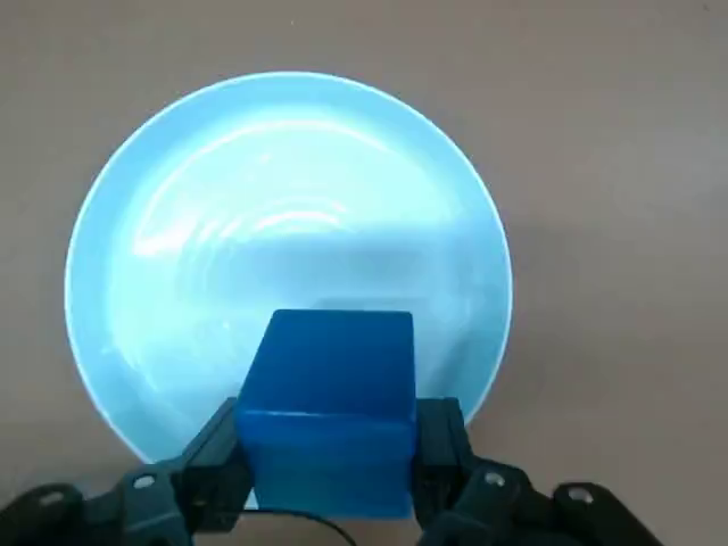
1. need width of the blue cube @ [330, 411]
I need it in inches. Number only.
1.8
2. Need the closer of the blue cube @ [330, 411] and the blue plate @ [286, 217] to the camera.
blue cube
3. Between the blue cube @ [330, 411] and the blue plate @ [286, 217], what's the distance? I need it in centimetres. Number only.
11.1
